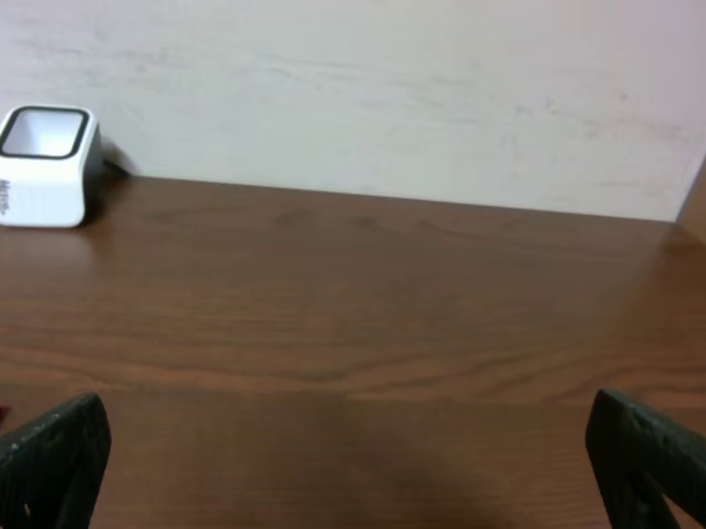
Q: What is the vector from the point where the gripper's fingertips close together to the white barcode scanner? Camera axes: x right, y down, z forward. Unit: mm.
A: [-267, -128, 330]
